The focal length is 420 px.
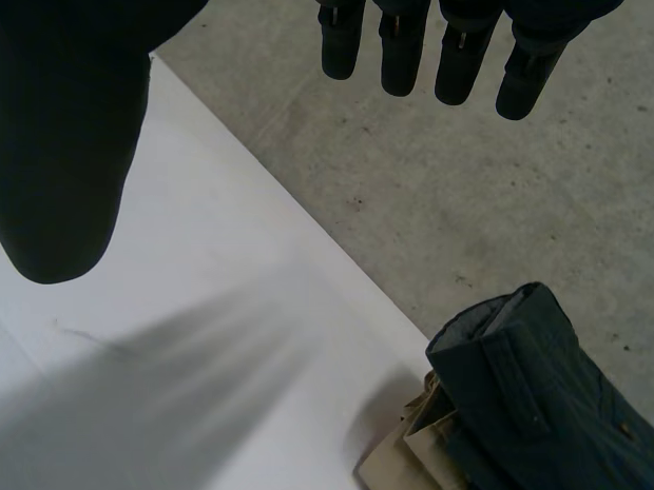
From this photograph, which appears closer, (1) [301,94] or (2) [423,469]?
(2) [423,469]

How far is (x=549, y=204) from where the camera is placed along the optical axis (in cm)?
61.2

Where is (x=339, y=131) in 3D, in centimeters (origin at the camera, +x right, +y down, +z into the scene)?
(2.0, -18.9, 68.8)

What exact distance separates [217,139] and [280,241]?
0.227 meters

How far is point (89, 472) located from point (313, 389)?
187mm

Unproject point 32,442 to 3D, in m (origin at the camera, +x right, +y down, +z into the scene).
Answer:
(-0.120, 0.081, 0.167)

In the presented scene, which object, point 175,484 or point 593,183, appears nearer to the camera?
point 175,484

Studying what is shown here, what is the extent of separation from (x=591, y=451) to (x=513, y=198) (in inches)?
18.16

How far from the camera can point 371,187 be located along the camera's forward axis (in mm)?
684

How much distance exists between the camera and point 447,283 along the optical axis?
670 mm

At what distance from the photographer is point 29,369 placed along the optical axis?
18.7 centimetres

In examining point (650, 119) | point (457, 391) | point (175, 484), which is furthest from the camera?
point (650, 119)

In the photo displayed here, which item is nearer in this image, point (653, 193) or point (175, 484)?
point (175, 484)

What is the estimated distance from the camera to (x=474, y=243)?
65.0 centimetres

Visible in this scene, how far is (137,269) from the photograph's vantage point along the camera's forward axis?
287mm

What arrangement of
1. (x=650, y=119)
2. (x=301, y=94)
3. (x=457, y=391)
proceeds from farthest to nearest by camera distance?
(x=301, y=94), (x=650, y=119), (x=457, y=391)

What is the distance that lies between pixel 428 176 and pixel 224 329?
0.454 m

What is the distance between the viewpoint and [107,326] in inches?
9.24

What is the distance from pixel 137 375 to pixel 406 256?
0.516 metres

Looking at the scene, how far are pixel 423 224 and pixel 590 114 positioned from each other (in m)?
0.278

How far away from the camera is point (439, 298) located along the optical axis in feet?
2.218

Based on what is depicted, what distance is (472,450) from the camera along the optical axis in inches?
9.87

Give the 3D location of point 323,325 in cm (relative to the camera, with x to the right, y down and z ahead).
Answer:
(-0.4, 8.3, 43.4)
